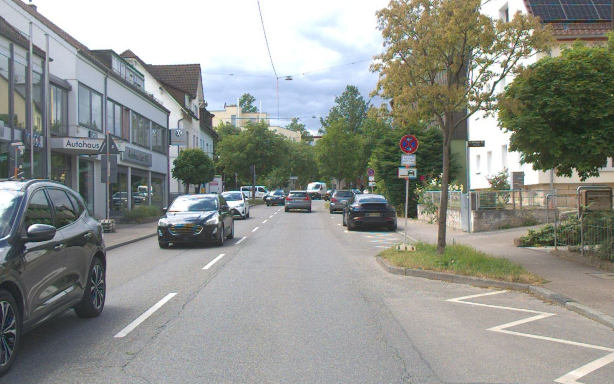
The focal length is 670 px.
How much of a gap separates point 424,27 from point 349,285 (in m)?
4.91

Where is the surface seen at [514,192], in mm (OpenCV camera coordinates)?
(6944, 9, 22730)

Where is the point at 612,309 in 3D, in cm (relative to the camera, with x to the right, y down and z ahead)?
(371, 136, 828)

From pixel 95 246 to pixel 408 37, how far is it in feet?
28.4

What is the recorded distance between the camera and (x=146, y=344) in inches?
257

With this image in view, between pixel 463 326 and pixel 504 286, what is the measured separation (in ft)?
11.6

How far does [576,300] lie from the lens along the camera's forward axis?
8.90m

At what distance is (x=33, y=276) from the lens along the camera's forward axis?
6238 mm

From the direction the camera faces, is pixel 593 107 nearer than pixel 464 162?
Yes

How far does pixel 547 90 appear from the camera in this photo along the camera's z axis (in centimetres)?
1323

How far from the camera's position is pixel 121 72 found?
40.8m

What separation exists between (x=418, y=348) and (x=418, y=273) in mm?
5631

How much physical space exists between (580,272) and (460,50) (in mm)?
5186

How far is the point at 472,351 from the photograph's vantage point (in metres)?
6.27

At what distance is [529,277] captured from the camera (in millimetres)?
10892

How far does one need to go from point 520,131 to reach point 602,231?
7.90 feet

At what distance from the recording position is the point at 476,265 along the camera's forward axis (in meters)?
11.9

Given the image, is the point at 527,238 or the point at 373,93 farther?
the point at 527,238

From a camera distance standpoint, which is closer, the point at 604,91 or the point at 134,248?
the point at 604,91

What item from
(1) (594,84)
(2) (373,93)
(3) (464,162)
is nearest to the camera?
(1) (594,84)

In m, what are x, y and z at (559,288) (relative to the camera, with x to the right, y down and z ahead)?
(3.68, 1.34, 9.89)

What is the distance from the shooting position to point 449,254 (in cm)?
1319

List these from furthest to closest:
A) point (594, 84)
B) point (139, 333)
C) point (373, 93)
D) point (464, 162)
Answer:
point (464, 162), point (373, 93), point (594, 84), point (139, 333)
